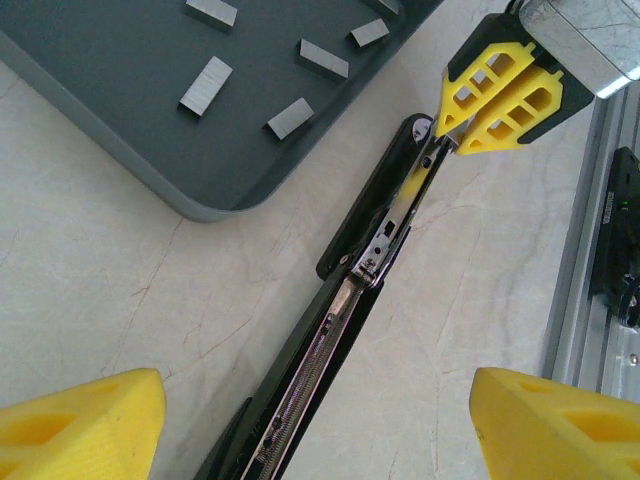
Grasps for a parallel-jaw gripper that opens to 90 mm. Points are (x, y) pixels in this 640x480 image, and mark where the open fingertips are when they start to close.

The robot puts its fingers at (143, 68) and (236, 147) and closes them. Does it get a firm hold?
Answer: Yes

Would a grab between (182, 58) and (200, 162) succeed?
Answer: No

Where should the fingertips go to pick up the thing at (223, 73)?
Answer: [[173, 73], [231, 113]]

